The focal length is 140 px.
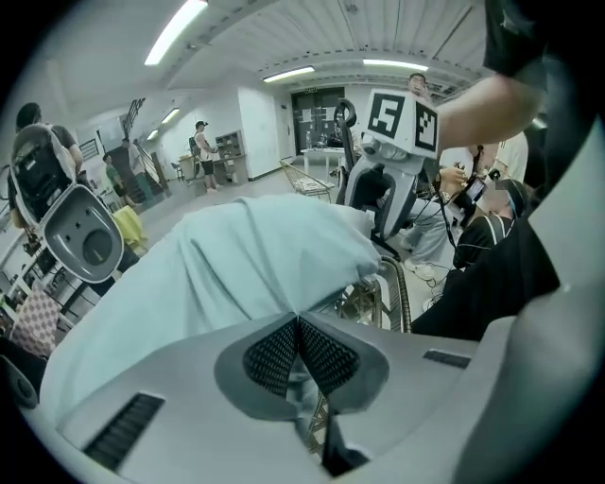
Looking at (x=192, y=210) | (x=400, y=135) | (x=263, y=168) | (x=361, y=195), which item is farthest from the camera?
(x=263, y=168)

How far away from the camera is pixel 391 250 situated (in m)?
1.14

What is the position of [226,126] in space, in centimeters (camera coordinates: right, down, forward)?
(-176.8, -284.1, 267.7)

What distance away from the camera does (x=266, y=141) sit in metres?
3.40

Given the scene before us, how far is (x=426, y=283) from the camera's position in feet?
2.97

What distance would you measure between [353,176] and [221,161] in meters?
3.88

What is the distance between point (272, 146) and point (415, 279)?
176.67 inches

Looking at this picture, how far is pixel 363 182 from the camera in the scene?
0.699 ft

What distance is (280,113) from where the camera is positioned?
135.75 inches

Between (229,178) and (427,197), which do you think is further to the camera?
(229,178)

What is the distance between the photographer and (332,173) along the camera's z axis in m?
3.25

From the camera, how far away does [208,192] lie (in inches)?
122.83

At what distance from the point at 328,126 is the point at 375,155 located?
5.35 metres

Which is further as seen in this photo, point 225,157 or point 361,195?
point 225,157

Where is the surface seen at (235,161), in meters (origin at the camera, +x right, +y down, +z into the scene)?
(-1.499, -1.936, 2.961)

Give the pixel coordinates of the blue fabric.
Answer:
[228,274]

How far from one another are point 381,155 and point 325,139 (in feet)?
8.46

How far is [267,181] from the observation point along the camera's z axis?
332.1 centimetres
